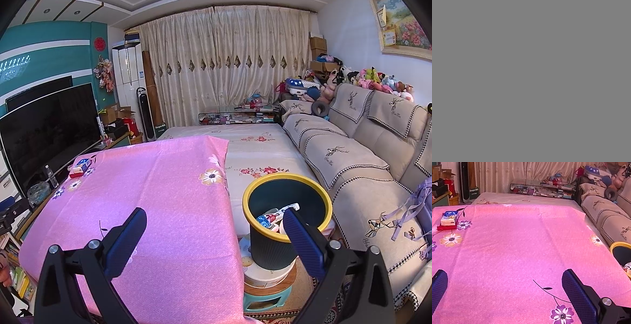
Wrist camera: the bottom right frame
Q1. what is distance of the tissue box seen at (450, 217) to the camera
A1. I'd say 0.43 meters.

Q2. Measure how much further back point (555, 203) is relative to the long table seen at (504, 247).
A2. 1.96 meters farther.

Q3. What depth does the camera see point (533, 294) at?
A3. The depth is 0.28 meters.

